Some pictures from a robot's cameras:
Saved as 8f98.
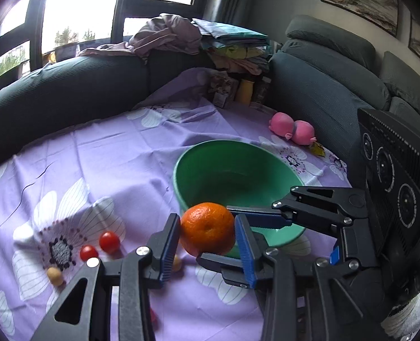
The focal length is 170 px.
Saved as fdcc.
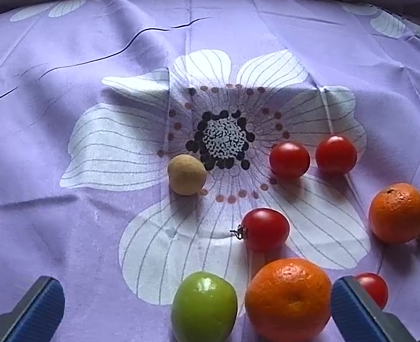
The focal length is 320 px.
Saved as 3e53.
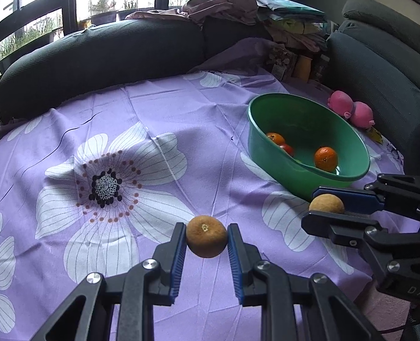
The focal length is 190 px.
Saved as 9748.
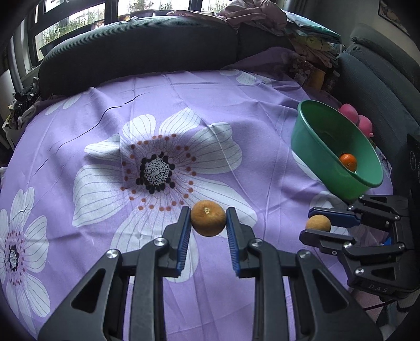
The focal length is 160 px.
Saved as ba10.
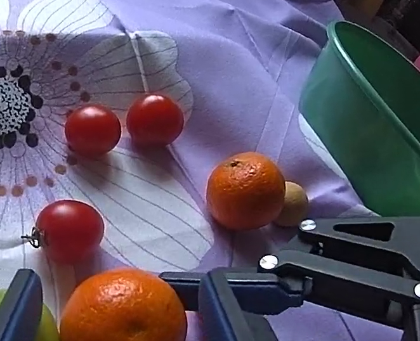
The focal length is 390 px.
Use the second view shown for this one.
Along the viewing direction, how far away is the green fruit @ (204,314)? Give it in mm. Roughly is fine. 141 mm
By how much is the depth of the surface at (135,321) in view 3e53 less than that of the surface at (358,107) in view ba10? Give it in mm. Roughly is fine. 188 mm
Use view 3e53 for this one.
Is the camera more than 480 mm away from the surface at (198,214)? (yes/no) no
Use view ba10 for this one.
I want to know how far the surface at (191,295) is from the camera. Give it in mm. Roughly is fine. 150 mm
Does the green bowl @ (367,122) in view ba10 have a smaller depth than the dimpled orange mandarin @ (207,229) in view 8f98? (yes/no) no
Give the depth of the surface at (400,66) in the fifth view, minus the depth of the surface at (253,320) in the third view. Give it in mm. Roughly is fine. 237 mm
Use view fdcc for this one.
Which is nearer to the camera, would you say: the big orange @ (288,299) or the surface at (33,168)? the big orange @ (288,299)
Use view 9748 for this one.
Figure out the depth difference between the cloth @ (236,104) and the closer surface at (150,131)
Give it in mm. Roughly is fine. 110 mm
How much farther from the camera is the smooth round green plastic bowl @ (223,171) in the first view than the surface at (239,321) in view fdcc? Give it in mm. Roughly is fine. 180 mm
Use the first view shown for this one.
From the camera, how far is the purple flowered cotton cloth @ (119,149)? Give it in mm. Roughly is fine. 351 mm
